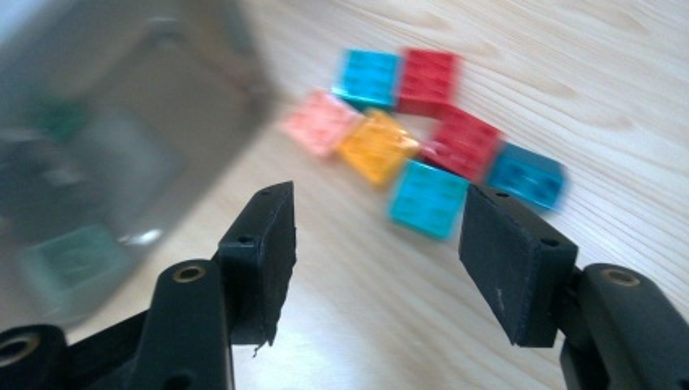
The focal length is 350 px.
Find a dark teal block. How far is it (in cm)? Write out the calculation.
Position in the image: (431, 190)
Opposite edges: (416, 230), (440, 170)
Size in pixels = sqrt((440 - 416)^2 + (230 - 170)^2) = 65 px
Actual size: about 3.3 cm
Depth = focal length * actual size / size in pixels = 350 * 3.3 / 65 = 17.8 cm
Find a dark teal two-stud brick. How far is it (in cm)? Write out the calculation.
Position in the image: (527, 174)
Opposite edges: (494, 162), (560, 188)
Size in pixels = sqrt((560 - 494)^2 + (188 - 162)^2) = 71 px
Actual size: about 3.2 cm
Depth = focal length * actual size / size in pixels = 350 * 3.2 / 71 = 15.8 cm
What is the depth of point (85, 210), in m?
0.215
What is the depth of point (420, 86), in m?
0.193
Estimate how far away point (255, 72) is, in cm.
22.8
